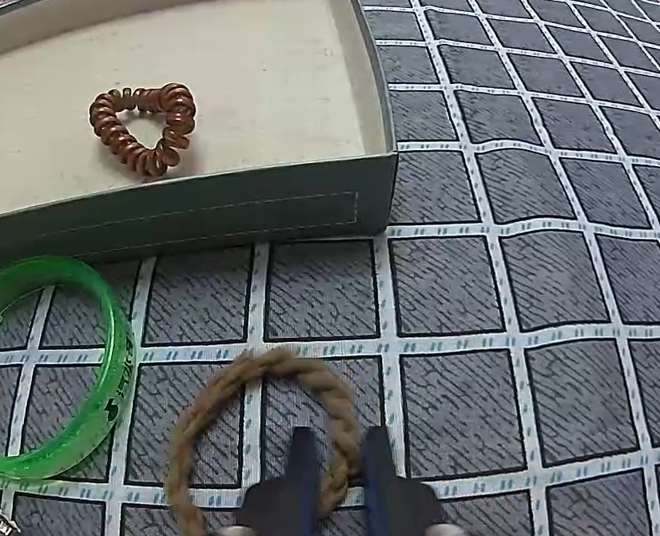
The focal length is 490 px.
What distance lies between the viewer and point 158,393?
13.5 centimetres

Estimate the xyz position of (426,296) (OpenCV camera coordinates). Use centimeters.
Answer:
(3.0, 0.9, 15.2)

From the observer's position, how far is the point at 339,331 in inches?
5.74

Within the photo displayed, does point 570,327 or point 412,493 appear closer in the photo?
point 412,493

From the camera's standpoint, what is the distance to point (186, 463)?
12.2 centimetres

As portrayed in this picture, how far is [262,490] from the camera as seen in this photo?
9.5cm

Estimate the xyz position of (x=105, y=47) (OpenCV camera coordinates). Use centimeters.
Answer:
(-13.0, -13.2, 24.7)

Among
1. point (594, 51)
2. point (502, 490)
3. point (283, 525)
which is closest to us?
point (283, 525)

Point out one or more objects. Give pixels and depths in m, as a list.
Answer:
- checked cloth [627, 271]: 0.158 m

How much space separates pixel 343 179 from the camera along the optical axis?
5.59 inches

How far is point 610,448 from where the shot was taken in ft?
0.396

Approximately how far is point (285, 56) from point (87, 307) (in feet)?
0.502

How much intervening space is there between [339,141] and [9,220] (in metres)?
0.125

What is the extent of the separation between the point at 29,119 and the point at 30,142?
22 mm

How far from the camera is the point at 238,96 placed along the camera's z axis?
0.687ft

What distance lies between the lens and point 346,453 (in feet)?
0.402

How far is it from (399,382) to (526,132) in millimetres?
130

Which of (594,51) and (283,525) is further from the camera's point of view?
(594,51)
